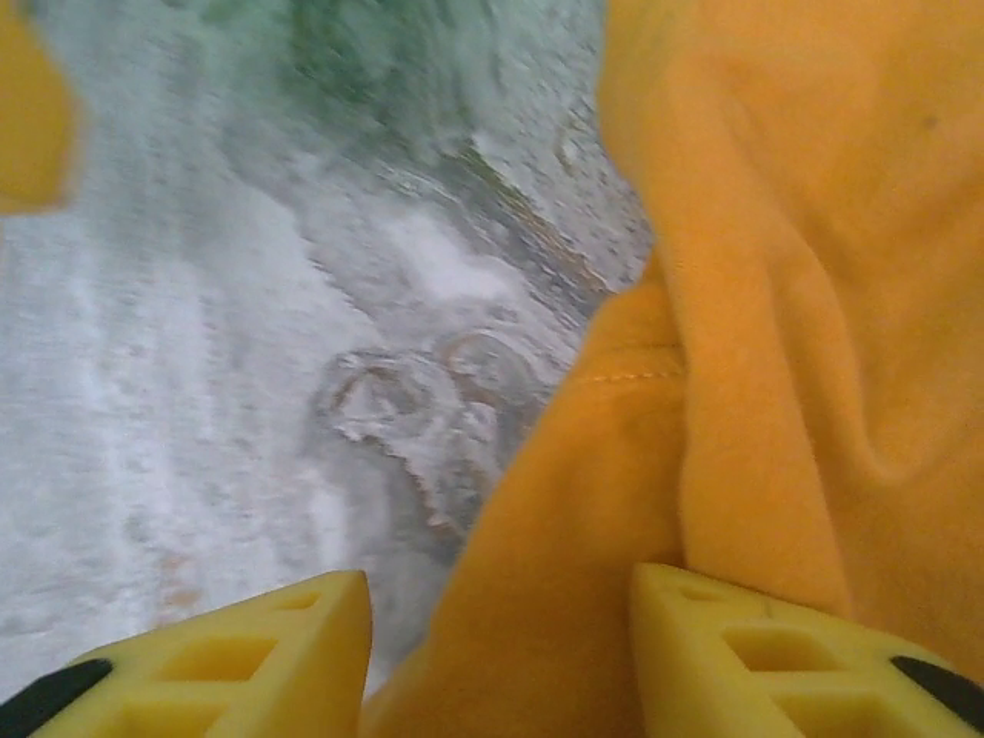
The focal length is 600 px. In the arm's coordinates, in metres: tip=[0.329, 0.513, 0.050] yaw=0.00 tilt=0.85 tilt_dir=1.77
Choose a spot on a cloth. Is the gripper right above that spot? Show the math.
Cloth: at (763, 422)
Spot straight below the gripper: (500, 597)
Error right in the picture ≈ 0.041 m
Error up in the picture ≈ 0.022 m
Picture right, in the arm's axes = (cos(yaw), sin(yaw)) = (cos(0.00), sin(0.00)) = (1.000, 0.000)
Picture up, in the arm's axes = (-sin(yaw), cos(yaw)) = (0.000, 1.000)
Move = error right × picture right + error up × picture up = 0.041 × (1.000, 0.000) + 0.022 × (0.000, 1.000) = (0.041, 0.022) m
New position = tip + move = (0.329, 0.513) + (0.041, 0.022) = (0.370, 0.535) m
Distance to move = √(0.041² + 0.022²) = 0.047 m
Lined up (within 0.02 m)? 0.047 ≥ 0.02, so no
